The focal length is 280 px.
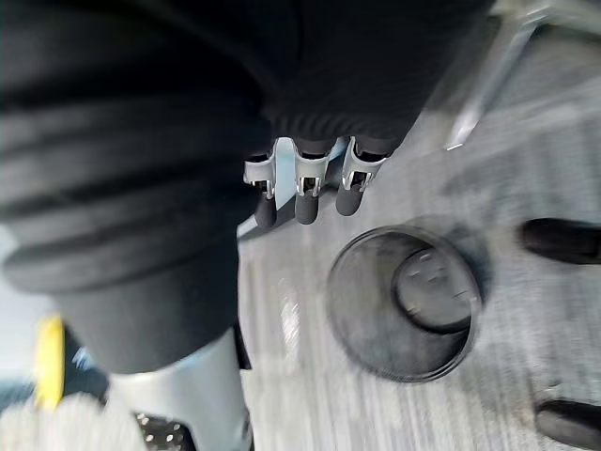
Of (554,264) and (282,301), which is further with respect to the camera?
(282,301)

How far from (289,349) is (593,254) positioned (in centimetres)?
70.7

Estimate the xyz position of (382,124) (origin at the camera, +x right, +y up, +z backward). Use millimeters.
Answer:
(25, 31, -77)

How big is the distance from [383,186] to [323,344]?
0.439 meters

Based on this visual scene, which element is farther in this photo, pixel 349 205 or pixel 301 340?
pixel 301 340

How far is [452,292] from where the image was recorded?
54.3 centimetres

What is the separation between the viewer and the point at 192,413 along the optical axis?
0.069m

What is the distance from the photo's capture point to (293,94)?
0.195ft

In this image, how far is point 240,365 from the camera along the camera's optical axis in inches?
3.13

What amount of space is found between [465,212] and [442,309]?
0.628 feet

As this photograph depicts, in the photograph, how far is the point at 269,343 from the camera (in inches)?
35.81

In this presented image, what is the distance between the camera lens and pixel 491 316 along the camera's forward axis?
51.2cm

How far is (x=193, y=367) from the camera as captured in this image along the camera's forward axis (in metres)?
0.065

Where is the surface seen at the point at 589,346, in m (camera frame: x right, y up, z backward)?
(0.461, -0.168, -0.429)

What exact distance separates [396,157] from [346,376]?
539mm

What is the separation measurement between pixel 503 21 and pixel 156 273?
65.1 centimetres

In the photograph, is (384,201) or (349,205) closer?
(349,205)

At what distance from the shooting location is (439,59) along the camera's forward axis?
5.7 cm

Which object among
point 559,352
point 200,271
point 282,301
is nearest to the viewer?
point 200,271

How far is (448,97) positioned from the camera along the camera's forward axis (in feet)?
1.821

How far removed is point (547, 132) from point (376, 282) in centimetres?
40.1

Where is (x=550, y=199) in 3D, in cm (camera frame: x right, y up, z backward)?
(42.8, 6.4, -46.6)

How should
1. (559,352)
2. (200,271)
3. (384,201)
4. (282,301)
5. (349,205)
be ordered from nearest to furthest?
(200,271), (349,205), (559,352), (384,201), (282,301)
